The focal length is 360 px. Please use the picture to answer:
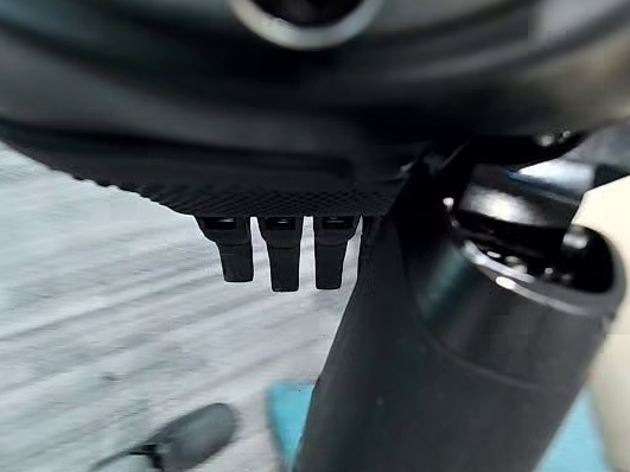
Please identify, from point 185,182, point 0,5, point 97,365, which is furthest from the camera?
point 97,365

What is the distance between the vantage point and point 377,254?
2.53 inches

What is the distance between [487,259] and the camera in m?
0.050

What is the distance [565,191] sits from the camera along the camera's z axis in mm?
57

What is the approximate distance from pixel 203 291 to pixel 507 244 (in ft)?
2.168

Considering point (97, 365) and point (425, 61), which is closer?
point (425, 61)

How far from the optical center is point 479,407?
5.3 centimetres

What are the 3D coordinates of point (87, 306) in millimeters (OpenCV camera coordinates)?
(-387, 121, 610)

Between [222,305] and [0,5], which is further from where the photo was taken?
[222,305]

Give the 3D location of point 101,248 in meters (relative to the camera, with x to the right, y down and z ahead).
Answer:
(-0.382, 0.023, 0.648)

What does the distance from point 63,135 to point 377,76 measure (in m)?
0.048

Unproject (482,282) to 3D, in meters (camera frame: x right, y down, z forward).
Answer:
(0.023, 0.006, 0.048)

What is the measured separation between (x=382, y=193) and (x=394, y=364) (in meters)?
0.036

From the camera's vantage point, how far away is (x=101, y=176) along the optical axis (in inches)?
2.54

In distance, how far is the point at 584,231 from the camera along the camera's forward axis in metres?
0.062

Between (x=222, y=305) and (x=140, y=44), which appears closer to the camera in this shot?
(x=140, y=44)

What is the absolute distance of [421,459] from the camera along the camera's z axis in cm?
6.0

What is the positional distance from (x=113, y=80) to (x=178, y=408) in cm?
65.5

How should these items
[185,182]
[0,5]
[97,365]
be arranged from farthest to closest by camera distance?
[97,365]
[185,182]
[0,5]

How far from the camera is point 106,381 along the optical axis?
0.578 meters

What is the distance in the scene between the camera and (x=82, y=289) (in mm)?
617

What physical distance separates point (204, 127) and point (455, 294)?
0.044 m

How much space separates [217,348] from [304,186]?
635mm
